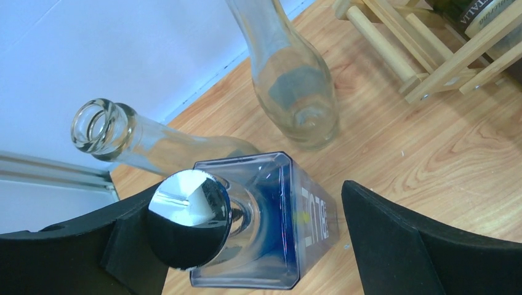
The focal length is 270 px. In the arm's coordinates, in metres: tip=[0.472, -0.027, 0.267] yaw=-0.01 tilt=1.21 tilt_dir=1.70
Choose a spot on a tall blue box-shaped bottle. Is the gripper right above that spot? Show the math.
Tall blue box-shaped bottle: pixel (285, 235)
Going straight down, the gripper lands at: (264, 183)
Gap right in the picture ≈ 0.020 m
Gap up in the picture ≈ -0.027 m
Picture right, in the arm's axes = (cos(yaw), sin(yaw)) = (cos(-0.01), sin(-0.01)) = (1.000, -0.010)
Picture up, in the arm's axes = (-sin(yaw), cos(yaw)) = (0.010, 1.000)
Move = gap right × picture right + gap up × picture up = 0.020 × (1.000, -0.010) + (-0.027) × (0.010, 1.000) = (0.020, -0.027) m
Target = tip + move = (0.472, -0.027) + (0.020, -0.027) = (0.492, -0.054) m
Length of the move = √(0.020² + (-0.027)²) = 0.034 m
Lined up (within 0.02 m)? 0.034 ≥ 0.02, so no
